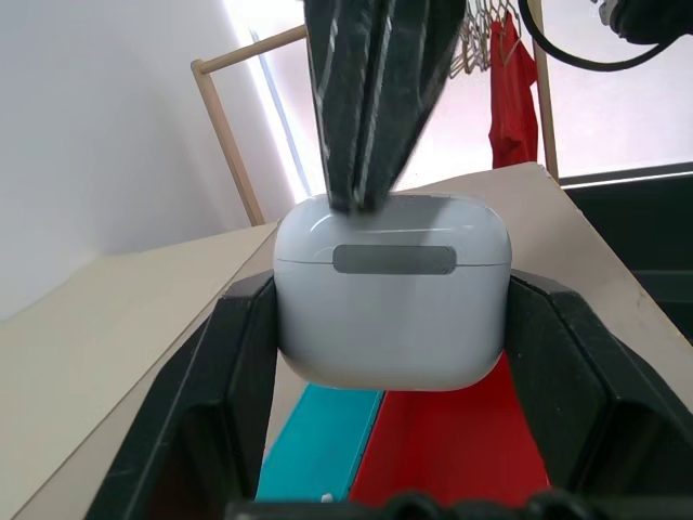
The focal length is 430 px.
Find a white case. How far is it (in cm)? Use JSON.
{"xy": [391, 295], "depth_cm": 8.5}
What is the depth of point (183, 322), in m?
0.45
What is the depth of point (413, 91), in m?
0.07
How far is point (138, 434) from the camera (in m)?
0.06
